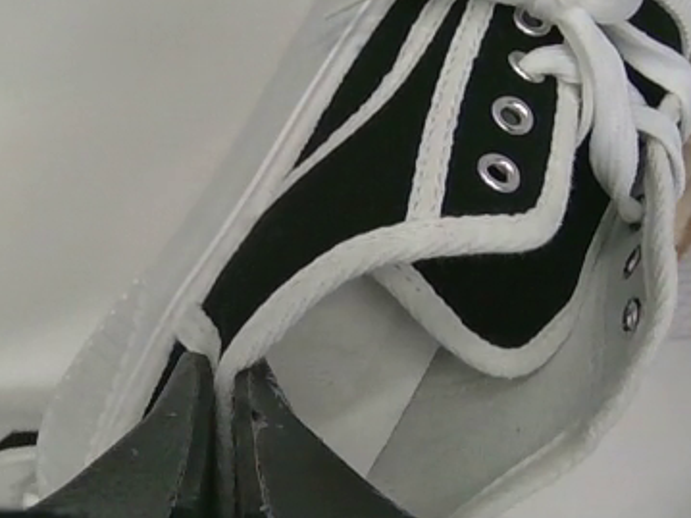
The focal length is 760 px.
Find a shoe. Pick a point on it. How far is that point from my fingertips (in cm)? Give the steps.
Where the fingertips would meet: at (227, 369), depth ~ 14.9 cm
Shoe: at (432, 222), depth ~ 14.8 cm
Forward = object depth - fingertip depth = 14.8 - 14.9 = -0.1 cm
Right of the fingertips ~ 4.0 cm
Down from the fingertips ~ -2.9 cm
Distance = sqrt(forward**2 + right**2 + down**2) = sqrt((-0.1)**2 + 4.0**2 + (-2.9)**2) = 4.9 cm
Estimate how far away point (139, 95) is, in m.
0.446
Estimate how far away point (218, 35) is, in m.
0.464
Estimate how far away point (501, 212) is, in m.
0.152
